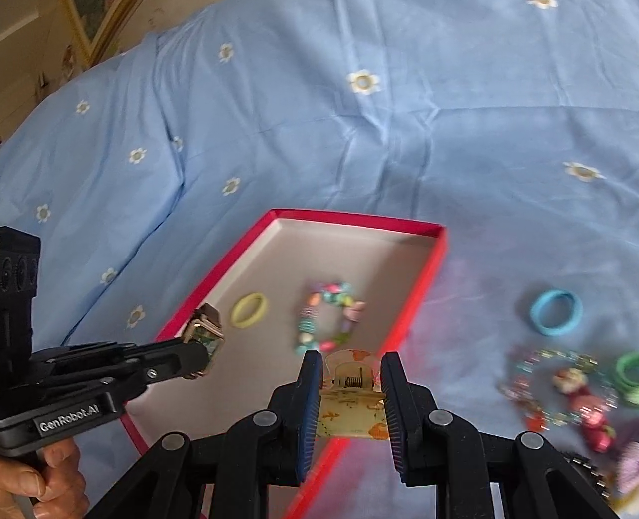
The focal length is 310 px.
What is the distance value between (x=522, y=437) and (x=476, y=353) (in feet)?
0.416

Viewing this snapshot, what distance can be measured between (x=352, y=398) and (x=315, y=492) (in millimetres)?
84

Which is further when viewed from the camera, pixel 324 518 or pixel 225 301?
pixel 225 301

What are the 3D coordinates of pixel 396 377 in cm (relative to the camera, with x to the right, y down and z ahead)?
(2.6, 4.0, 9.7)

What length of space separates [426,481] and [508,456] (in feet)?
0.075

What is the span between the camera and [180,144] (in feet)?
2.329

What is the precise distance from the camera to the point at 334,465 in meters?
0.151

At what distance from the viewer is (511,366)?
15.6 cm

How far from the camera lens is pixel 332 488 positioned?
0.472ft

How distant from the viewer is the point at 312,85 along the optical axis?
0.446 meters

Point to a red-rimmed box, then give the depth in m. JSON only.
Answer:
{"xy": [422, 282], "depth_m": 0.207}

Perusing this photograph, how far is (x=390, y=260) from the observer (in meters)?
0.263

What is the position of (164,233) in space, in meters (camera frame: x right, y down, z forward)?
(-0.343, -0.061, 0.617)

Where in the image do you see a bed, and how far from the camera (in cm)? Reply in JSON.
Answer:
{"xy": [442, 113], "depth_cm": 36.8}

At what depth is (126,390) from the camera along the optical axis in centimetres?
11.9

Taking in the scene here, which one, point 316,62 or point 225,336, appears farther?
point 316,62

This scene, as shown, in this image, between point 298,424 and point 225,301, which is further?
point 225,301

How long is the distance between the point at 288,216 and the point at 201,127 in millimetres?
465

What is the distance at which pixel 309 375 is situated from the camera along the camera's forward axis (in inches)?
3.98

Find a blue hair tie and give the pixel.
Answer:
[555, 313]
